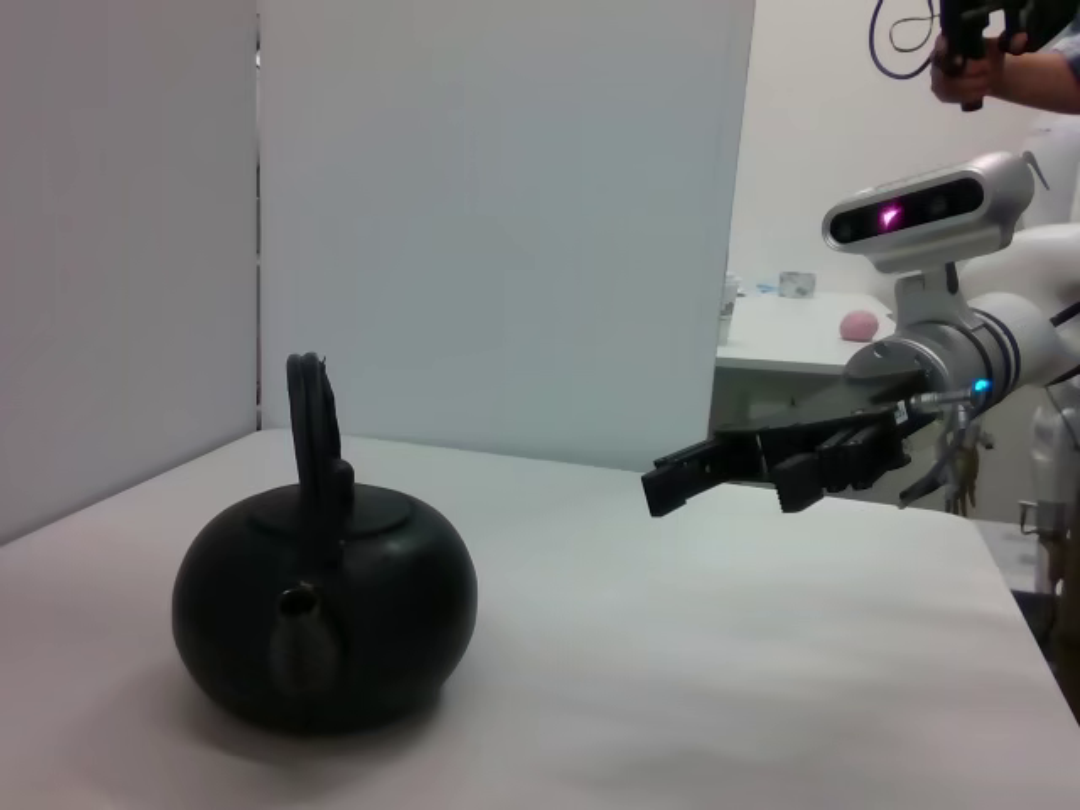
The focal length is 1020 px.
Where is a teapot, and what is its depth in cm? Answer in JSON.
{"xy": [323, 616], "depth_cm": 36.9}
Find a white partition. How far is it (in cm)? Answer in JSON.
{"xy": [508, 221], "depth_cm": 84.9}
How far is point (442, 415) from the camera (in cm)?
90.3
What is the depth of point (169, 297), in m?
0.78
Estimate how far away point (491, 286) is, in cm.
86.5
